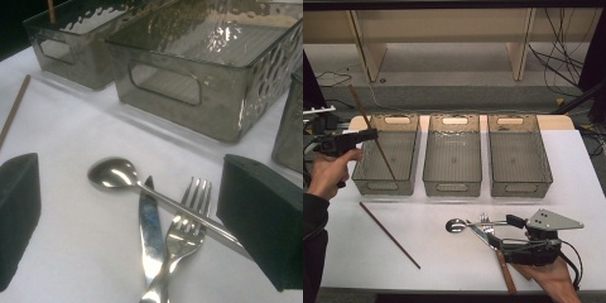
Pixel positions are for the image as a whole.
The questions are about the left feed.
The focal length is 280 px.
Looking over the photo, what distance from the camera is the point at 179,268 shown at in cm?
18.4

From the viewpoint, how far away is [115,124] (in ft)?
0.996

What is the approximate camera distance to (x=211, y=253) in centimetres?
19.1

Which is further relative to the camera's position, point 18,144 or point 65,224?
point 18,144

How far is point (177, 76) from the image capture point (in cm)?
24.7

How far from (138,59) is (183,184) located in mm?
126

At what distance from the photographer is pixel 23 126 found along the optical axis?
31.7 cm

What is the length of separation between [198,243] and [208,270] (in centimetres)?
1.9

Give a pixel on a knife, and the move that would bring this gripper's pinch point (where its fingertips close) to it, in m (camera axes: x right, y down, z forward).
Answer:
(149,224), offset (0.009, 0.047, 0.094)

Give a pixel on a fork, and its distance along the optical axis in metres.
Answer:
[181, 231], 0.202 metres

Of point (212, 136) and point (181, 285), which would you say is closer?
point (181, 285)

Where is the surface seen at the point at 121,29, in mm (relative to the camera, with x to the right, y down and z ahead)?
(-32, -132, 296)

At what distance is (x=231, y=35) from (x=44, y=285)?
0.406m

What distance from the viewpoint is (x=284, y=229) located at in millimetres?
79

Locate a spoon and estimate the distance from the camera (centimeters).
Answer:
(115,173), 24.9 centimeters

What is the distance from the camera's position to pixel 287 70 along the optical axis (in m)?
0.281

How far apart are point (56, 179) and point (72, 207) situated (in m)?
0.040

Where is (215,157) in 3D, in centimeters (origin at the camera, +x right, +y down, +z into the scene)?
(5.5, 0.5, 25.5)

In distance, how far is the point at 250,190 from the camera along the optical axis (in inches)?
3.63

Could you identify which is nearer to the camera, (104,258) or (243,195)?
(243,195)
